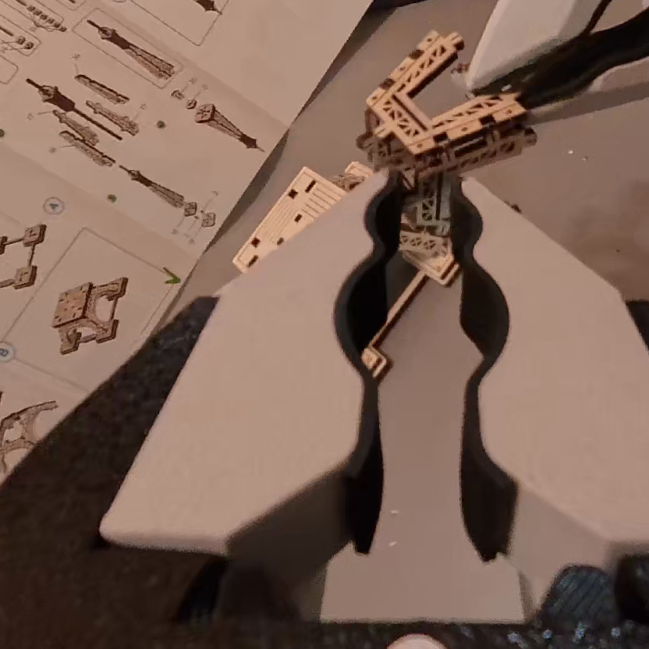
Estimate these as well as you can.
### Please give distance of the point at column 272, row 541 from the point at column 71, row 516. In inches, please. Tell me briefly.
About 0.8 inches.

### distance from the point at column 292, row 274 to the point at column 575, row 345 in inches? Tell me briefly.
Approximately 1.8 inches.

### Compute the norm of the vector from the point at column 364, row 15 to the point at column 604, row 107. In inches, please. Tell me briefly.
Best guess: 9.4 inches.

